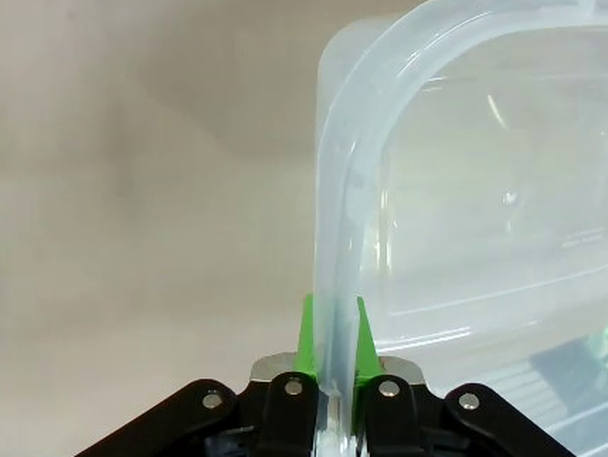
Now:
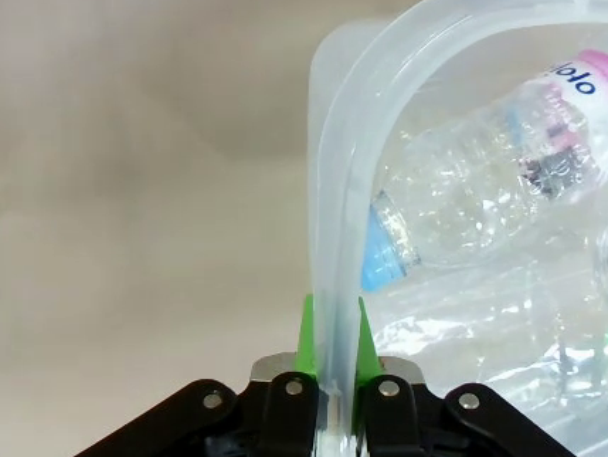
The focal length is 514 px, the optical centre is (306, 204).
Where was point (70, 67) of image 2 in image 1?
[66, 31]
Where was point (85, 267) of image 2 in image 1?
[72, 241]
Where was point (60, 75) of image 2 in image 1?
[56, 40]
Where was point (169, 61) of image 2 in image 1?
[169, 30]
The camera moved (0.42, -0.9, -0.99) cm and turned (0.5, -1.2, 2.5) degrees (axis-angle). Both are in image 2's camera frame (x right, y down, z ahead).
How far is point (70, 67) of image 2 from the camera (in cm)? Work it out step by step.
Match in image 1: (66, 31)
Lens distortion: too large to triangulate
Depth ~ 26.4 cm
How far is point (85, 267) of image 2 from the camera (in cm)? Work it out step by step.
Match in image 1: (72, 241)
Lens distortion: too large to triangulate
Depth ~ 31.5 cm
